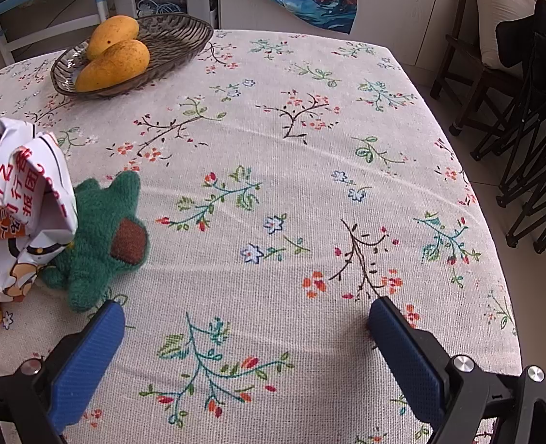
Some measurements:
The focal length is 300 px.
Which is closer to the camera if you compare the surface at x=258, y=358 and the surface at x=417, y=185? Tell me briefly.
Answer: The surface at x=258, y=358 is closer.
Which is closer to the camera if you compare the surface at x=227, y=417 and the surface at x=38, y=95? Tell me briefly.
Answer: The surface at x=227, y=417 is closer.
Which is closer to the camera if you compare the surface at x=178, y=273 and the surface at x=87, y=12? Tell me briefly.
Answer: The surface at x=178, y=273 is closer.
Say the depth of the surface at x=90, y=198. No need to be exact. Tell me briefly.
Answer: About 10 cm.
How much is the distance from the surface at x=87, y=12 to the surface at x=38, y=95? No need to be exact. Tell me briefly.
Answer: The distance is about 118 cm.
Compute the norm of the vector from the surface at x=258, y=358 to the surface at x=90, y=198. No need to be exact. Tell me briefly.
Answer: I get 9 cm.
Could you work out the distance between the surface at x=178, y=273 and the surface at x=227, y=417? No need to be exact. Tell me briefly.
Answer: Roughly 6 cm.
